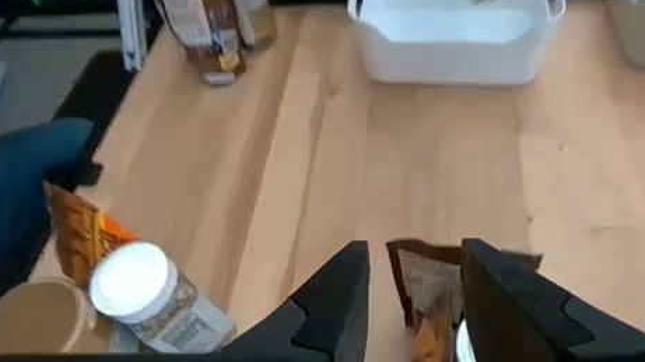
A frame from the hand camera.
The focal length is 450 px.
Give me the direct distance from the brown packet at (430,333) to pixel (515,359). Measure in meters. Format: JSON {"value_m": 0.169}
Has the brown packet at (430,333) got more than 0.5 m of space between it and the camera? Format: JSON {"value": false}
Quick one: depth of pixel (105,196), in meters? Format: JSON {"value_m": 0.448}
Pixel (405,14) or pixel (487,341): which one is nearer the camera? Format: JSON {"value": "pixel (487,341)"}
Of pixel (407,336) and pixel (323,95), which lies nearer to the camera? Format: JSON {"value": "pixel (407,336)"}
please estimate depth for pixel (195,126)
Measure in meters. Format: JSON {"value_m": 0.482}
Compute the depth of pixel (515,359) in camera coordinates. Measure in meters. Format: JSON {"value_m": 0.071}
